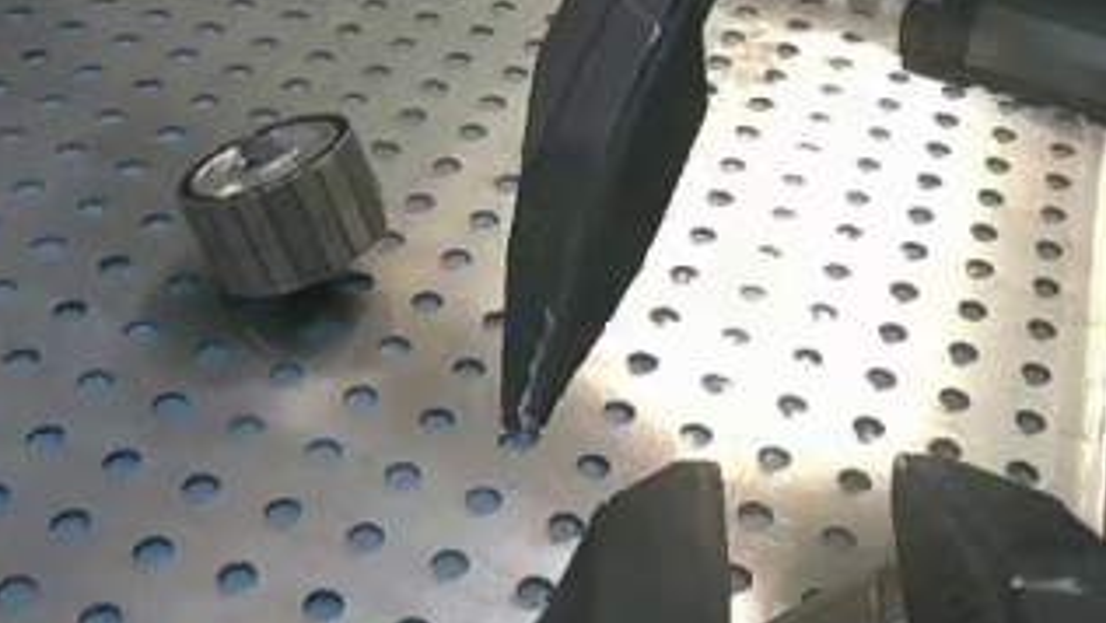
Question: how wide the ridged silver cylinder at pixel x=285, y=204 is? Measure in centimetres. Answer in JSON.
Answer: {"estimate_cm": 3.3}

